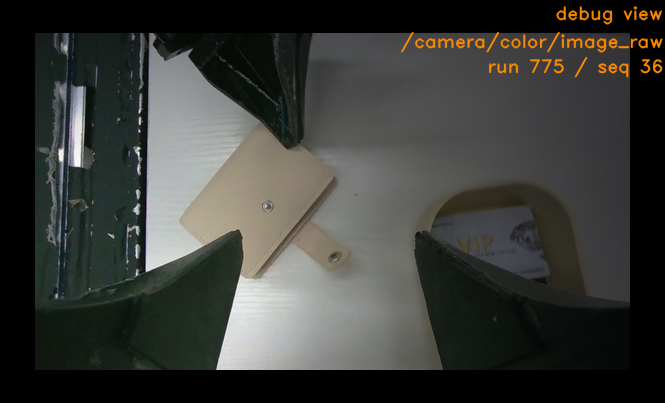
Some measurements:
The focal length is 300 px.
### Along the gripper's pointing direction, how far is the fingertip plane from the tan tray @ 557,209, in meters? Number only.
0.046

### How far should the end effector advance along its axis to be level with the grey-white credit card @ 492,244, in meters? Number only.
0.036

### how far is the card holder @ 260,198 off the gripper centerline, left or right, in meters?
0.051 to the left

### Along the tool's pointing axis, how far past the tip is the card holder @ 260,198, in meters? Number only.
0.065

